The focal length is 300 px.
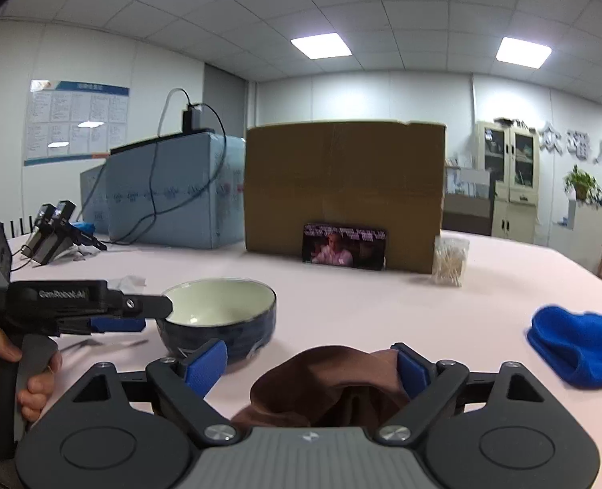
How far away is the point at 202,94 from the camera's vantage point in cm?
357.9

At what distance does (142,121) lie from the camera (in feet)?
9.256

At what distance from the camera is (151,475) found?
3.6 cm

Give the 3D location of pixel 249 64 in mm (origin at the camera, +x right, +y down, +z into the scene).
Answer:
(-745, -2634, 3744)

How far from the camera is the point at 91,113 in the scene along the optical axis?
2210 mm

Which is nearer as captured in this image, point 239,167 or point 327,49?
point 239,167

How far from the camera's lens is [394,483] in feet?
0.120

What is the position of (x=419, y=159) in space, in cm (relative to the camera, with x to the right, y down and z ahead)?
(21.4, -16.0, 50.4)

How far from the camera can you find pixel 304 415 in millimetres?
113

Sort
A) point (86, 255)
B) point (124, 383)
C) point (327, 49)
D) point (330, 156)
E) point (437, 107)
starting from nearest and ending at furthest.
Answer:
point (124, 383) → point (330, 156) → point (86, 255) → point (327, 49) → point (437, 107)

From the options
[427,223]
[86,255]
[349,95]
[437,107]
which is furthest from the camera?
[349,95]

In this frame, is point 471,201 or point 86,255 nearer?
point 86,255

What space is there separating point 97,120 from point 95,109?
121mm

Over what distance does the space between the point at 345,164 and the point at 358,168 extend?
1.06 inches

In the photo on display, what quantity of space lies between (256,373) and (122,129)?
330.3 cm

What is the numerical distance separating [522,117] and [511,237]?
1745 millimetres

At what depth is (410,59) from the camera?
3.205m

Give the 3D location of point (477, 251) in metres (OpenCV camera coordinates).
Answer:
(0.495, 0.010, 0.738)

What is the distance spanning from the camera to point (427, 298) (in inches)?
16.29

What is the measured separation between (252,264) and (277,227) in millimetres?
108

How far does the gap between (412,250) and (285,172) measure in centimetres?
30.0

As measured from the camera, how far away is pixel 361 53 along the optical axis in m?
3.265

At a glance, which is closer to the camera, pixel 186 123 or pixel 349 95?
pixel 186 123
